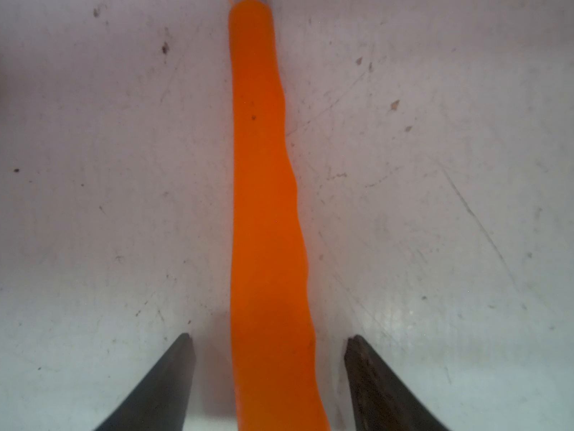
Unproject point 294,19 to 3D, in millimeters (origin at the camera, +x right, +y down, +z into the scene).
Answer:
(2, -68, 88)

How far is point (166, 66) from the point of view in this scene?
8.8 cm

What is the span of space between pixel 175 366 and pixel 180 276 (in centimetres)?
3.1

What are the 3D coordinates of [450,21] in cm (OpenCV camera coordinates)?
(5.8, -6.4, 9.0)

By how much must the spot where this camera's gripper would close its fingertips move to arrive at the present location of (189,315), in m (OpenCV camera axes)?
(-0.032, -0.010, 0.001)

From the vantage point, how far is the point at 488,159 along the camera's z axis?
93 mm

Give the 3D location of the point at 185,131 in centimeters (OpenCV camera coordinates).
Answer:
(-4.0, -3.1, 9.0)

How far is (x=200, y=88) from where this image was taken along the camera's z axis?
8.9cm

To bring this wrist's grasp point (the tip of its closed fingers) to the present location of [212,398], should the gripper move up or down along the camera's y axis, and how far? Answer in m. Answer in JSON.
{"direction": "down", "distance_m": 0.023}

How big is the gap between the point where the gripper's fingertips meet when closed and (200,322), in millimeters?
29

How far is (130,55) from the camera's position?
0.09m

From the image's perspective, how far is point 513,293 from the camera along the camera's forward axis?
9.7 cm

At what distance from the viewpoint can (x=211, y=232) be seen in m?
0.09

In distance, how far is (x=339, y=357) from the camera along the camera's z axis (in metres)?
0.10

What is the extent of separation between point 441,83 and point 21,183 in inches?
6.62

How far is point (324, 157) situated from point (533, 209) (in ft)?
0.25

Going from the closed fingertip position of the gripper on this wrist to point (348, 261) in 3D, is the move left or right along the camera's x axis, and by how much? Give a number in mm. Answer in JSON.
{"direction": "right", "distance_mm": 32}

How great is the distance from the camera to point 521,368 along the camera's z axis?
10.0 centimetres

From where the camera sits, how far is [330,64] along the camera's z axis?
8.9cm

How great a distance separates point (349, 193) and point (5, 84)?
14.4 centimetres

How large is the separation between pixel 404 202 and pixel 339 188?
24mm
